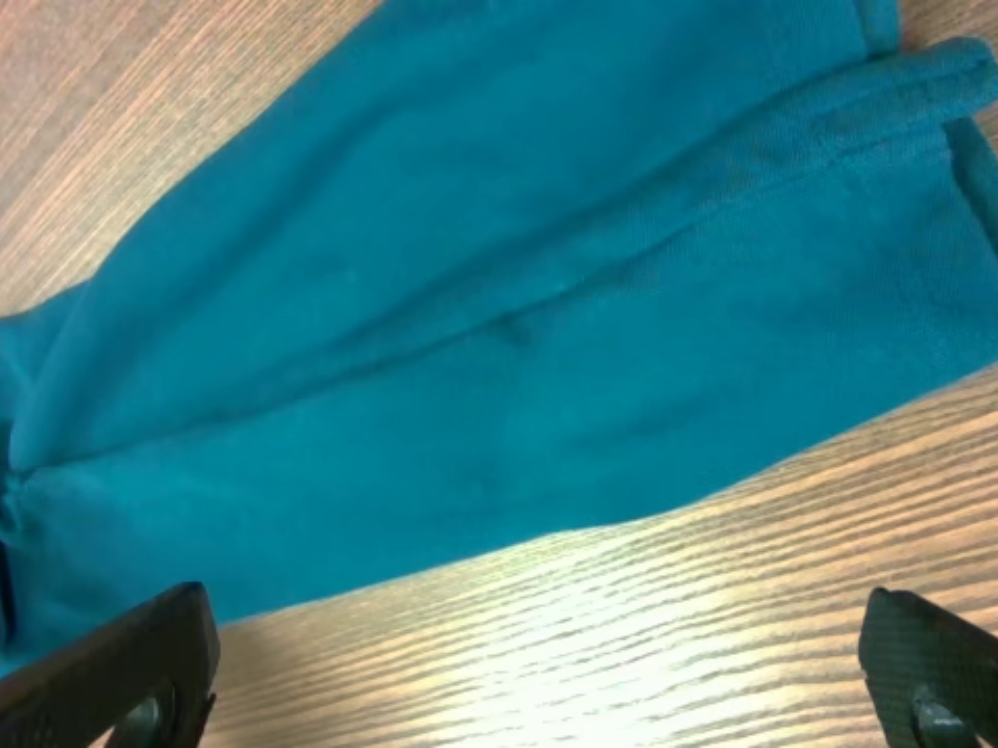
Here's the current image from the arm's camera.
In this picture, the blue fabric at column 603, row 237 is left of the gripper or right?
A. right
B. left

A

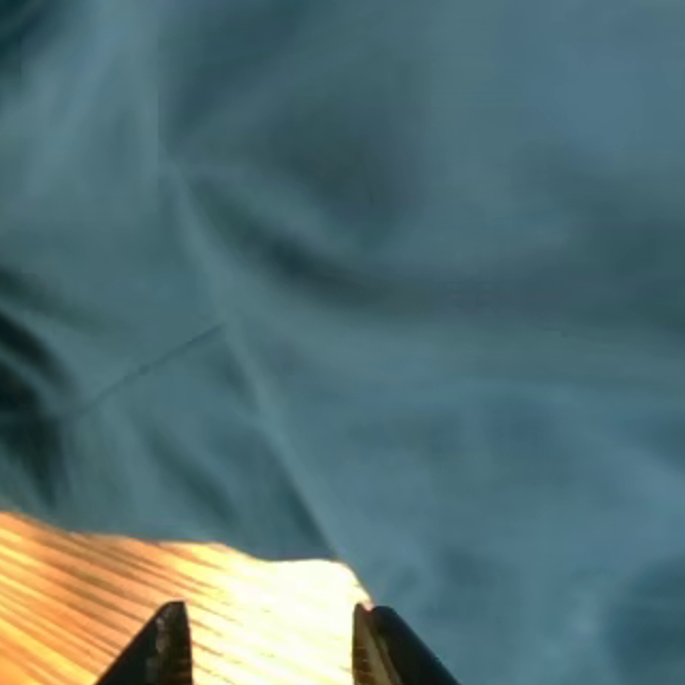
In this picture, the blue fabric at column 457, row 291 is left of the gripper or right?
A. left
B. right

B

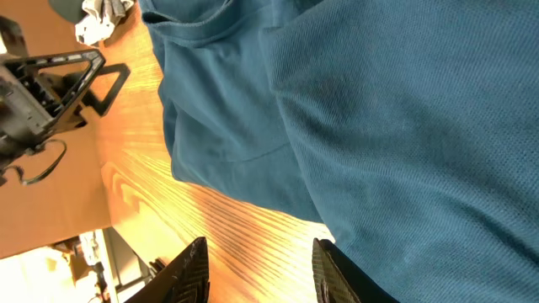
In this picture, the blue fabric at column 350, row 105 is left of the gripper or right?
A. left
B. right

B

